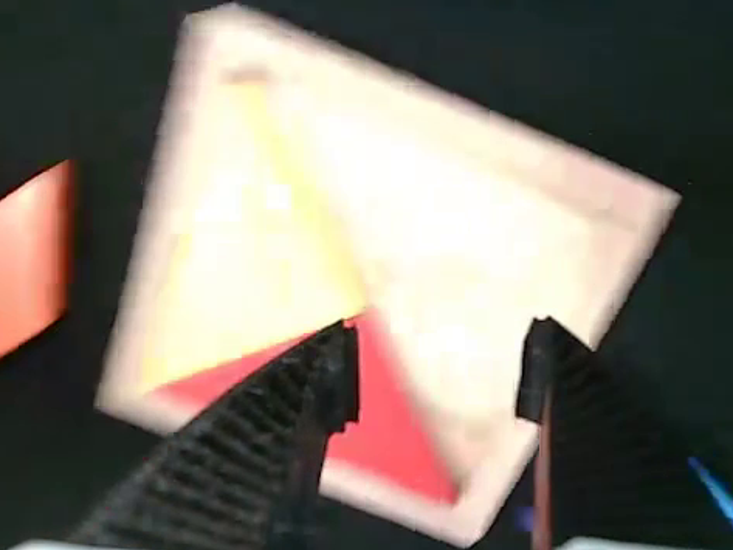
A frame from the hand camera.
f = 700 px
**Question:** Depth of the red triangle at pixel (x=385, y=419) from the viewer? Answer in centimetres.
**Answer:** The depth is 20.8 cm.

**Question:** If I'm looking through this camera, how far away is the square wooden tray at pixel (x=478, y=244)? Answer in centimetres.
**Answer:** I'd estimate 18.7 cm.

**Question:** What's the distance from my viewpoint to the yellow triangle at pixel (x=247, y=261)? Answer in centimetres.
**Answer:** About 19.5 cm from the camera.

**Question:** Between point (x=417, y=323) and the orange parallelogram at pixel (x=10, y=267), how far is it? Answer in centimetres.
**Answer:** About 11.5 cm, straight-line.

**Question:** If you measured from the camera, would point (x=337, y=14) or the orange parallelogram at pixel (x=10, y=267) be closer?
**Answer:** Point (x=337, y=14) sits closer.

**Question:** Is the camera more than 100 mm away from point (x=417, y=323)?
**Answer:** yep

